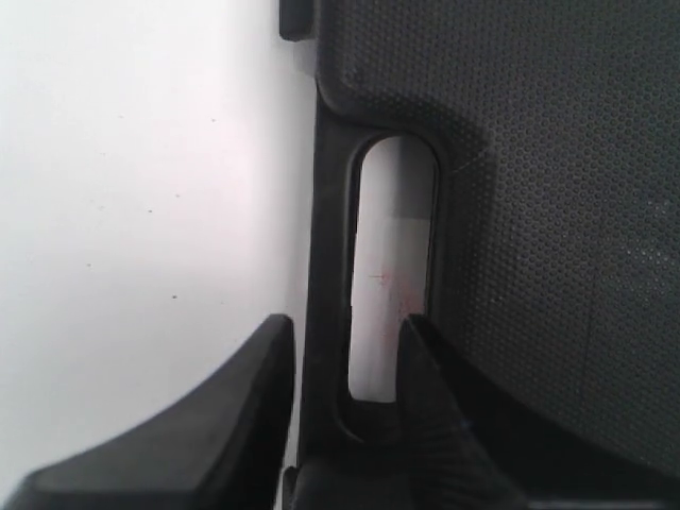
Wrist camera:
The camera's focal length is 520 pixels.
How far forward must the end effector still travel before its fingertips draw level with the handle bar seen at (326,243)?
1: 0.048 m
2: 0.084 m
1
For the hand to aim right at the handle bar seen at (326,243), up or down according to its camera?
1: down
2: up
2
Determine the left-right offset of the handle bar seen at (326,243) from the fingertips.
0.005 m to the left.
